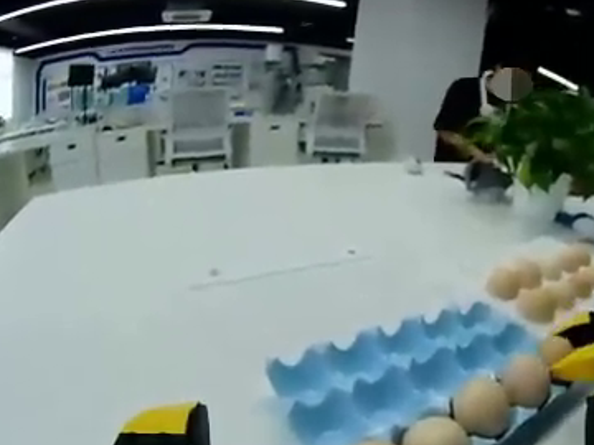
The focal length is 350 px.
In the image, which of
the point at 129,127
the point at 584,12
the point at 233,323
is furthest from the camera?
the point at 584,12

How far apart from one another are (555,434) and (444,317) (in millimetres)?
159

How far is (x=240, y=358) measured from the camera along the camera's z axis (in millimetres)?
305

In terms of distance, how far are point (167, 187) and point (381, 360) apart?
2.407 feet

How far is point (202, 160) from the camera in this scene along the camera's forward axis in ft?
8.071

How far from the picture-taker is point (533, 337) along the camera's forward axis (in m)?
0.264

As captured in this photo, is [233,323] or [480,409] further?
[233,323]

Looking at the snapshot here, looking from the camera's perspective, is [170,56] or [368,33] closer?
[368,33]

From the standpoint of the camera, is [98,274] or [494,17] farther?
[494,17]

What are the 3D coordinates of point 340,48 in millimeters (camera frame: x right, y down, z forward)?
(716, -3609, 6635)

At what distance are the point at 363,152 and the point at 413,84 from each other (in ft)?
2.790

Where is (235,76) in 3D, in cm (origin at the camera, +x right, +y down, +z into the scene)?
(-146.1, -306.1, 699.6)

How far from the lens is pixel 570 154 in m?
0.547

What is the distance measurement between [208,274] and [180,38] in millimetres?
7075

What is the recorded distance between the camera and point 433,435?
0.540ft

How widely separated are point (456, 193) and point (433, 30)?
109.30 inches

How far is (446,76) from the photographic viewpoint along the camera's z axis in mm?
2995

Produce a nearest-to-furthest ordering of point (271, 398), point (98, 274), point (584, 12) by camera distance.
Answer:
point (271, 398) → point (98, 274) → point (584, 12)

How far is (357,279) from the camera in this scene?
0.440m

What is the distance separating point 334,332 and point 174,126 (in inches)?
90.75

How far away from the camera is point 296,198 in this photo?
2.490 ft

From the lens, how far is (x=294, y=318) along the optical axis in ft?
1.196

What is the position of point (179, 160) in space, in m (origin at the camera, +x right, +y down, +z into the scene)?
(-0.863, -0.436, 2.398)
